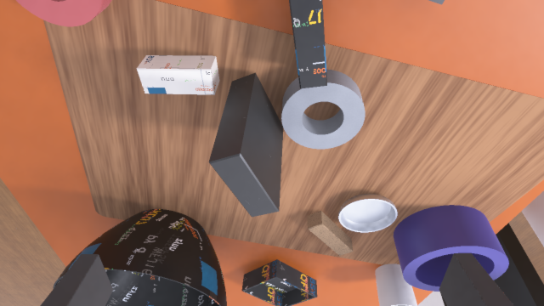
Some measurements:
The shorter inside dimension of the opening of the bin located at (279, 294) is 6.6 centimeters.
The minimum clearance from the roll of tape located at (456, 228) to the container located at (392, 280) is 3.2 centimeters.
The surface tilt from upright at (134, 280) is 27 deg.
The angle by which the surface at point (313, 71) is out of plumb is 90 deg.
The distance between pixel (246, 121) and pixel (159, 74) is 7.7 centimeters.
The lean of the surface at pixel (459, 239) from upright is 0 deg.
